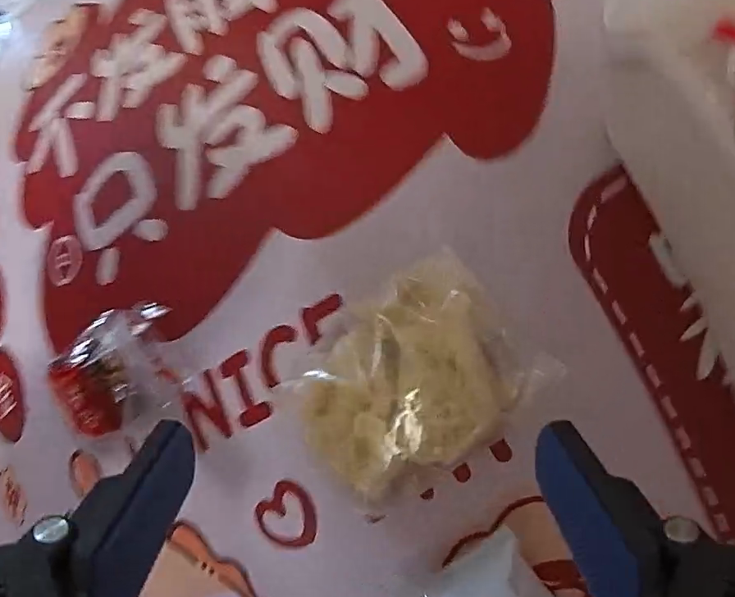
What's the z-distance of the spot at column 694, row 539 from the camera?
2.6 in.
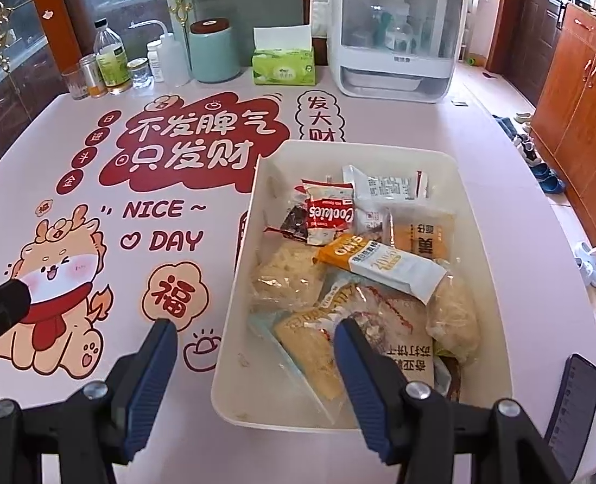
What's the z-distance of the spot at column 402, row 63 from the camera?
20.8 in.
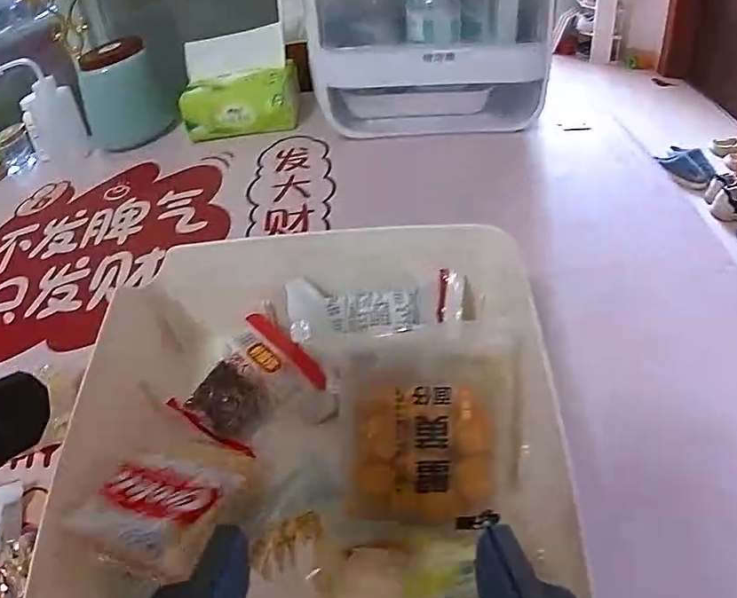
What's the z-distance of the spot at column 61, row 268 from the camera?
18.7 in.
